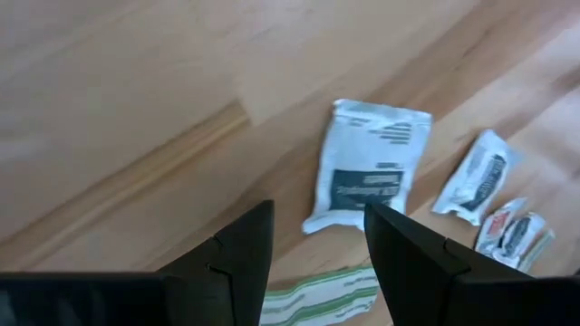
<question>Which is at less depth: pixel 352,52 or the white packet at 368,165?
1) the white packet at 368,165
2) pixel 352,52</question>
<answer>2</answer>
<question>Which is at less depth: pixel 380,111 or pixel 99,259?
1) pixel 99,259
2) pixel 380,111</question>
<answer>1</answer>
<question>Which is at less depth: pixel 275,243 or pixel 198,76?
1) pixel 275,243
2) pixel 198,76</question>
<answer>2</answer>
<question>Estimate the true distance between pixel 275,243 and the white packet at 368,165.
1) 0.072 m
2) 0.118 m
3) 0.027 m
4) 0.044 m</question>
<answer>4</answer>
